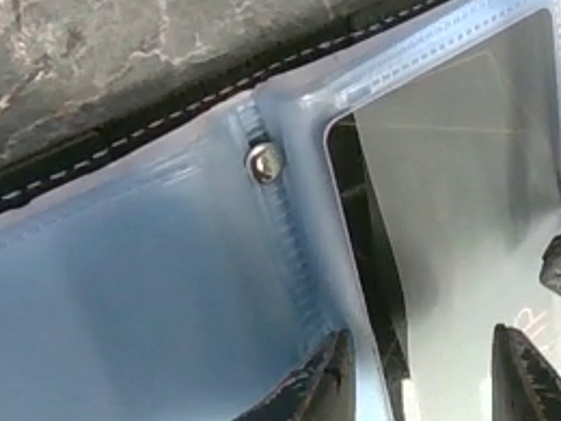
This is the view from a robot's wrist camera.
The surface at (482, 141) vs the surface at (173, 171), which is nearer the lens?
The surface at (173, 171).
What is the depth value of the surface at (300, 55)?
~134 mm.
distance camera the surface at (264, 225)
~139 mm.
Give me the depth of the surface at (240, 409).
~147 mm.
